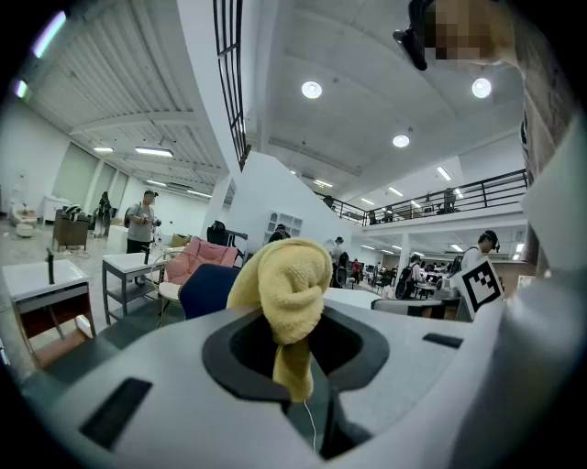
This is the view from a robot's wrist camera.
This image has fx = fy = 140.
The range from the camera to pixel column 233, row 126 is 2.39 m.
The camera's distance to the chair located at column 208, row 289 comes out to 0.72 m.
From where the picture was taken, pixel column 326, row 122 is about 4.61 m away.
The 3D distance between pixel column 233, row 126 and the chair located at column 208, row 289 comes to 3.18 m.
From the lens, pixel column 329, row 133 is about 5.14 m away.
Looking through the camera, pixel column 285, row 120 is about 4.94 m away.
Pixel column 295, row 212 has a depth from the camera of 4.06 m.
